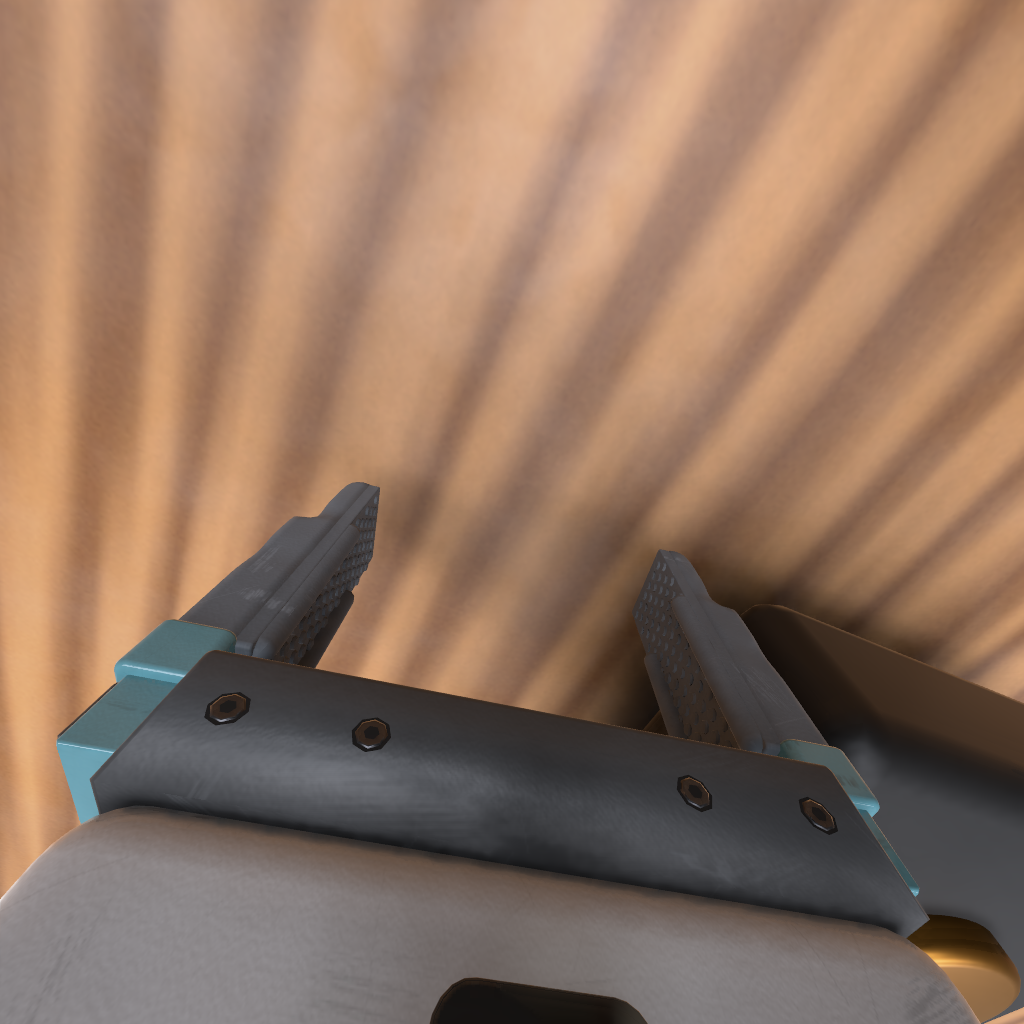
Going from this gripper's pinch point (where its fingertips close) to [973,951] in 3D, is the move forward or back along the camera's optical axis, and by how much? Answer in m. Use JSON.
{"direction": "back", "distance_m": 0.032}

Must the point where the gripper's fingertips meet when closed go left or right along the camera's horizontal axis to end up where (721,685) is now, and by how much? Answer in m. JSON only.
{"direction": "right", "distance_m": 0.045}

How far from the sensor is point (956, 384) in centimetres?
14.9

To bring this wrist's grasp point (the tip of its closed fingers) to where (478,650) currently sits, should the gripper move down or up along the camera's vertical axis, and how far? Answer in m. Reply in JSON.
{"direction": "down", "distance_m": 0.050}

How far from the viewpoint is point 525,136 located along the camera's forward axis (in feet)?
0.398

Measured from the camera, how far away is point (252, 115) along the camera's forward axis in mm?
120

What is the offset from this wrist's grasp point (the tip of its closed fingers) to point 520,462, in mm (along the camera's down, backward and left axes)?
(-33, -10, -3)

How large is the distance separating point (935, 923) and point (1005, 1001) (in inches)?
1.41

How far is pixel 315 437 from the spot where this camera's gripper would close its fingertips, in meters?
0.083

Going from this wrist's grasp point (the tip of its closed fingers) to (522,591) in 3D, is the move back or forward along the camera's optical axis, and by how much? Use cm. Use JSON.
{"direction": "forward", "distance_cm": 3.6}

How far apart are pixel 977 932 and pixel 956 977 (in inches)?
0.54

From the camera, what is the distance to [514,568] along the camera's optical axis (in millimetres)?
184

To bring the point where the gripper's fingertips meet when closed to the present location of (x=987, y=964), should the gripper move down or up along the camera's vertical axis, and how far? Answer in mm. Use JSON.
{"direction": "down", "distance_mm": 109}

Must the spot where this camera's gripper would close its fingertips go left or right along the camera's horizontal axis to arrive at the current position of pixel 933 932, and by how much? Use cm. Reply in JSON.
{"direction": "right", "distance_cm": 11.8}

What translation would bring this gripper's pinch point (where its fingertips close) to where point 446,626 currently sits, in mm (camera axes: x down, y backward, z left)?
(37, -45, 30)

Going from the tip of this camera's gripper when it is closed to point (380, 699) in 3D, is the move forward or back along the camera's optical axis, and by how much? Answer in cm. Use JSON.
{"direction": "back", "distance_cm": 9.2}

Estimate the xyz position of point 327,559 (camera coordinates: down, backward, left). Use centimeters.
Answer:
(1.1, -10.3, 4.3)

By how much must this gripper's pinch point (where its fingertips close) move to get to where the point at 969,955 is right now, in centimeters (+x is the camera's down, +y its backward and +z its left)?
(10.7, 3.3, -12.4)

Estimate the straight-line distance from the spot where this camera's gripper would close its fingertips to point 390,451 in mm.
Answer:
59
